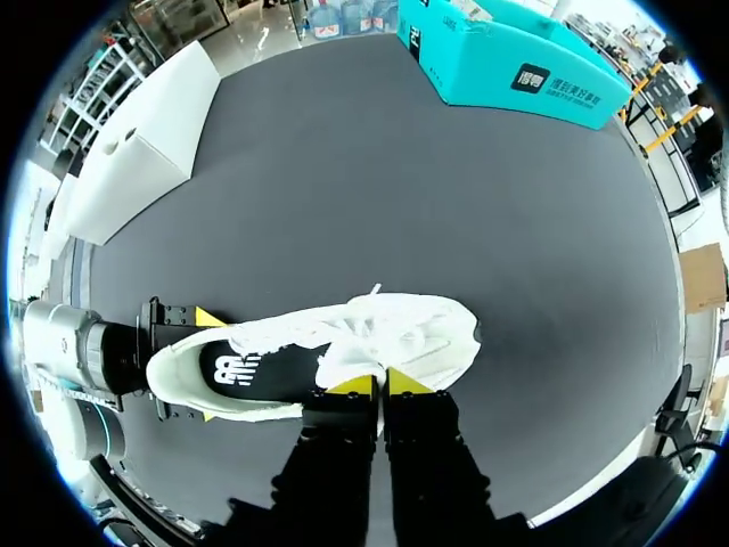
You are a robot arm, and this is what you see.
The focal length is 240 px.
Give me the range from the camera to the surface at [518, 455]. From the lens, the surface at [518, 455] is about 0.206m away.
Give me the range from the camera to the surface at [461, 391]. From the lens, the surface at [461, 391] is about 0.222m away.
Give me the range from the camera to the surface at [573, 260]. From the lens, the surface at [573, 260] is about 0.241m away.
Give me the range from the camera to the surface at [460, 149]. From the lens, the surface at [460, 149] is about 0.260m away.
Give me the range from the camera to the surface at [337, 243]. From the lens, the surface at [337, 243] is about 0.244m away.
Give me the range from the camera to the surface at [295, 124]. From the lens, the surface at [295, 124] is about 0.267m away.
